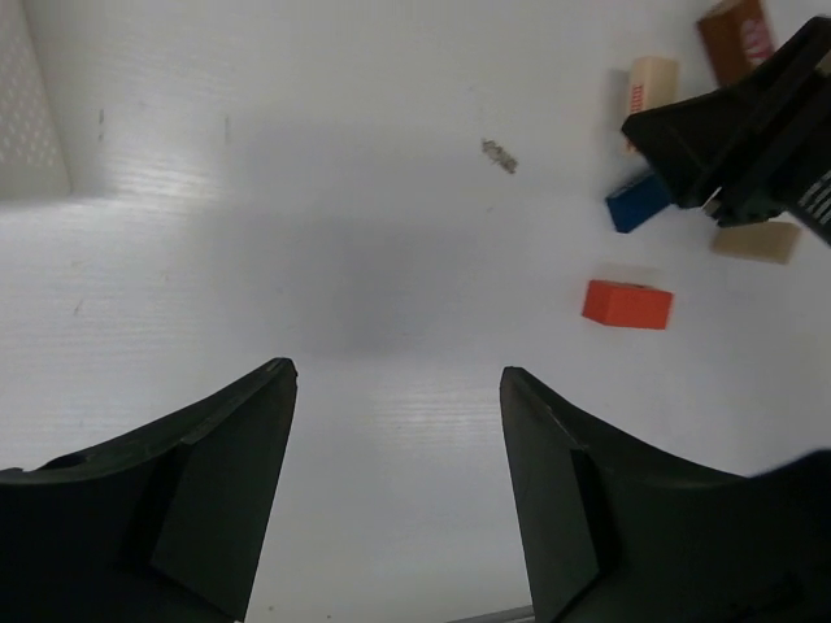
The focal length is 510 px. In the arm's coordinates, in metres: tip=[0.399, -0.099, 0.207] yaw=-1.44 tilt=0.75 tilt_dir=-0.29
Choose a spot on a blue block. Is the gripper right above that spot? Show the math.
Blue block: at (639, 201)
Going straight down, the gripper lands at: (300, 283)
Offset right in the picture: about 0.248 m
Offset up in the picture: about 0.054 m
Picture right, in the arm's axes = (cos(yaw), sin(yaw)) = (cos(-1.44), sin(-1.44)) = (0.130, -0.991)
Picture up, in the arm's axes = (-sin(yaw), cos(yaw)) = (0.991, 0.130)
Move = offset right * picture right + offset up * picture up = 0.248 * (0.130, -0.991) + 0.054 * (0.991, 0.130) = (0.086, -0.239) m
Goal = tip + move = (0.399, -0.099) + (0.086, -0.239) = (0.485, -0.338) m
Distance to move = sqrt(0.086^2 + (-0.239)^2) = 0.254 m
Lined up (within 0.02 m)? 0.254 >= 0.02, so no
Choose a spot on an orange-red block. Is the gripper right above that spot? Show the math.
Orange-red block: at (627, 303)
Going straight down, the gripper lands at: (300, 283)
Offset right in the picture: about 0.233 m
Offset up in the picture: about -0.020 m
Picture right, in the arm's axes = (cos(yaw), sin(yaw)) = (cos(-1.44), sin(-1.44)) = (0.130, -0.991)
Picture up, in the arm's axes = (-sin(yaw), cos(yaw)) = (0.991, 0.130)
Move = offset right * picture right + offset up * picture up = 0.233 * (0.130, -0.991) + (-0.020) * (0.991, 0.130) = (0.010, -0.234) m
Goal = tip + move = (0.399, -0.099) + (0.010, -0.234) = (0.409, -0.333) m
Distance to move = sqrt(0.010^2 + (-0.234)^2) = 0.234 m
Lined up (within 0.02 m)? 0.234 >= 0.02, so no
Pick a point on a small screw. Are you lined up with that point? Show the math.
Small screw: at (499, 155)
Going straight down, the gripper lands at: (300, 283)
Offset right in the picture: about 0.136 m
Offset up in the picture: about 0.083 m
Picture right, in the arm's axes = (cos(yaw), sin(yaw)) = (cos(-1.44), sin(-1.44)) = (0.130, -0.991)
Picture up, in the arm's axes = (-sin(yaw), cos(yaw)) = (0.991, 0.130)
Move = offset right * picture right + offset up * picture up = 0.136 * (0.130, -0.991) + 0.083 * (0.991, 0.130) = (0.100, -0.124) m
Goal = tip + move = (0.399, -0.099) + (0.100, -0.124) = (0.499, -0.223) m
Distance to move = sqrt(0.100^2 + (-0.124)^2) = 0.159 m
Lined up (within 0.02 m)? 0.159 >= 0.02, so no
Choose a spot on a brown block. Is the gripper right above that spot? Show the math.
Brown block: at (735, 36)
Going straight down, the gripper lands at: (300, 283)
Offset right in the picture: about 0.304 m
Offset up in the picture: about 0.169 m
Picture right, in the arm's axes = (cos(yaw), sin(yaw)) = (cos(-1.44), sin(-1.44)) = (0.130, -0.991)
Picture up, in the arm's axes = (-sin(yaw), cos(yaw)) = (0.991, 0.130)
Move = offset right * picture right + offset up * picture up = 0.304 * (0.130, -0.991) + 0.169 * (0.991, 0.130) = (0.207, -0.279) m
Goal = tip + move = (0.399, -0.099) + (0.207, -0.279) = (0.606, -0.378) m
Distance to move = sqrt(0.207^2 + (-0.279)^2) = 0.347 m
Lined up (within 0.02 m)? 0.347 >= 0.02, so no
